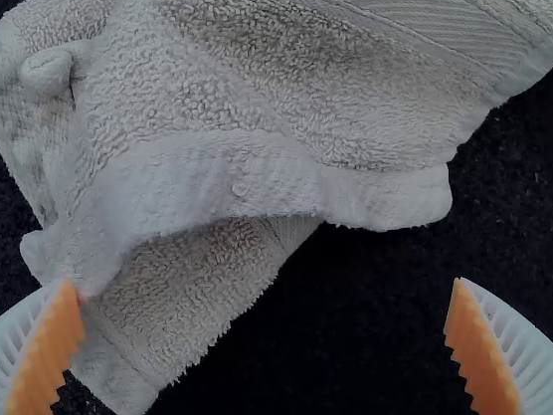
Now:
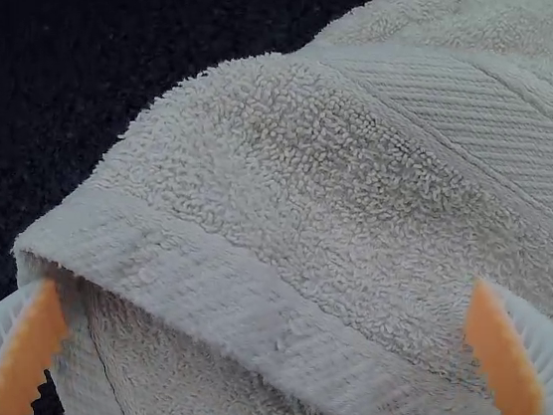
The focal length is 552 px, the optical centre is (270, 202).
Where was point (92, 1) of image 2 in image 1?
out of view
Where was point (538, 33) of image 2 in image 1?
out of view
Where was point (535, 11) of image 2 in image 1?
out of view
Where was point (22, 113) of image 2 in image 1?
out of view
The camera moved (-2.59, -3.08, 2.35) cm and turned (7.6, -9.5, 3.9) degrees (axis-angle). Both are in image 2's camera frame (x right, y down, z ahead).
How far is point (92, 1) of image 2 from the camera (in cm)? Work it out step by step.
In image 1: out of view, so can't triangulate
Estimated depth ≈ 18.2 cm
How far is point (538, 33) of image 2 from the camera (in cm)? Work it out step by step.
In image 1: out of view, so can't triangulate
Estimated depth ≈ 15.2 cm
